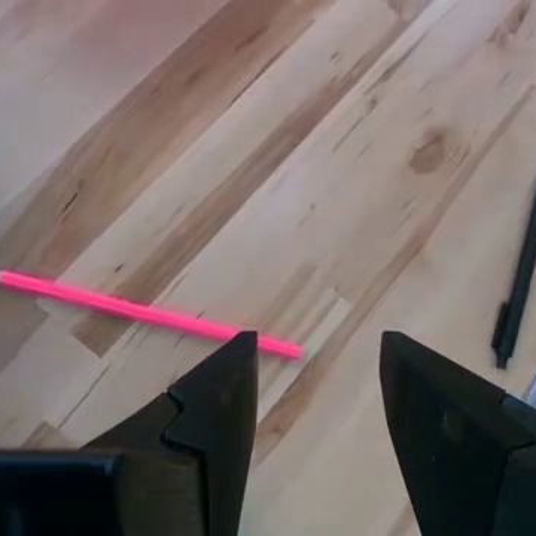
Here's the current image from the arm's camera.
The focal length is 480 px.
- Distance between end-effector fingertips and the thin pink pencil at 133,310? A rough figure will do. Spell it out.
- seventeen centimetres
